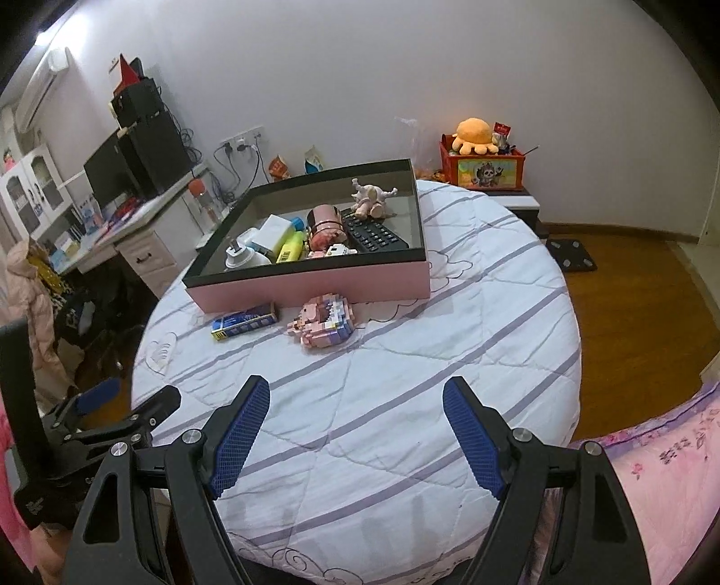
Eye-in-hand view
Prompt: Find the depth of the small figurine at (x=371, y=198).
(a) 32 centimetres (b) 49 centimetres
Response: a

Prompt: Using depth, how far is the point at (x=581, y=200) from the black remote control at (x=374, y=234)?
(a) 156 centimetres (b) 247 centimetres
Response: a

Prompt: Depth-wise, which is further back, the point at (x=547, y=159) or the yellow highlighter at (x=290, y=246)?
(a) the yellow highlighter at (x=290, y=246) (b) the point at (x=547, y=159)
Response: b

Prompt: How far is the black remote control at (x=374, y=234) from where the picture was taken?
(a) 48 centimetres (b) 32 centimetres
Response: b

Prompt: Camera distance of the point at (x=349, y=469)?
(a) 6 centimetres (b) 10 centimetres (c) 17 centimetres
Response: c

Prompt: I want the depth gap: how far behind the point at (x=314, y=493) is the point at (x=497, y=212)?
(a) 16 centimetres (b) 78 centimetres (c) 36 centimetres (d) 8 centimetres
Response: a

Prompt: If you stretched a string from the point at (x=497, y=212) straight to the yellow highlighter at (x=290, y=246), how long would it be?
(a) 28 centimetres (b) 41 centimetres (c) 58 centimetres
Response: a

Prompt: Is the gap between the camera and the point at (x=581, y=200) smaller than 200 centimetres?
(a) No (b) Yes
Response: b

